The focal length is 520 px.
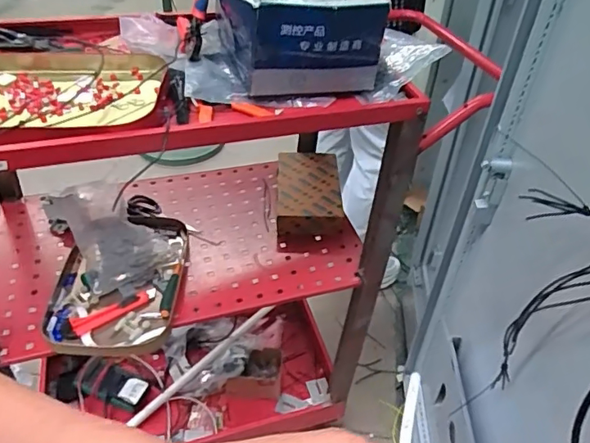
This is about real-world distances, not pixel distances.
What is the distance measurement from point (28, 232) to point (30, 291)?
15.8 cm

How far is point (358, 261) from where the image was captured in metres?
1.032

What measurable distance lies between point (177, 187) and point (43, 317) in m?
0.390

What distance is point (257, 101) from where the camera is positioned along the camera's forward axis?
0.744 metres

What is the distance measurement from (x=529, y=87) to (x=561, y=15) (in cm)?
10.7

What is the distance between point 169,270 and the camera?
38.11 inches

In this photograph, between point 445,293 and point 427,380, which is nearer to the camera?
point 445,293

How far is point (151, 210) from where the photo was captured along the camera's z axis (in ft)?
3.520

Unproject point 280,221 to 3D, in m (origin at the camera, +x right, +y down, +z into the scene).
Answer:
(-0.029, -0.001, 1.054)

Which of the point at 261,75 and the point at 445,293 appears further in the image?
the point at 445,293

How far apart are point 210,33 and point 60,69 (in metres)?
0.247

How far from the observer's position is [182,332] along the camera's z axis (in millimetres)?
1382

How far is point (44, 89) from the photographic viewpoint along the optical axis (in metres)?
0.738

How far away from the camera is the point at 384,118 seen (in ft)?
2.428

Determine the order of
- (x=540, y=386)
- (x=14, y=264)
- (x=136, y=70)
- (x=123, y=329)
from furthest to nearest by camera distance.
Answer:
(x=14, y=264) > (x=123, y=329) > (x=136, y=70) > (x=540, y=386)

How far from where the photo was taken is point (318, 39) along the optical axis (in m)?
0.704

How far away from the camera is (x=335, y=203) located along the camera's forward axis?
107.8 centimetres

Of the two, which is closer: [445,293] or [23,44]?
[23,44]

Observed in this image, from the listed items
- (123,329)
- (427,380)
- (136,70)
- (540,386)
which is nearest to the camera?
(540,386)

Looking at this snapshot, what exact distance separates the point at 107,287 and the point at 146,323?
0.106m

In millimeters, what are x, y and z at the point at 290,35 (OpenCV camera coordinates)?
(-7, -255, 694)

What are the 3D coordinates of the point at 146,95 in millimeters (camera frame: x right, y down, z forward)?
(-210, -179, 729)

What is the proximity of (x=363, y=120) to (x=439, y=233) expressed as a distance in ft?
2.870
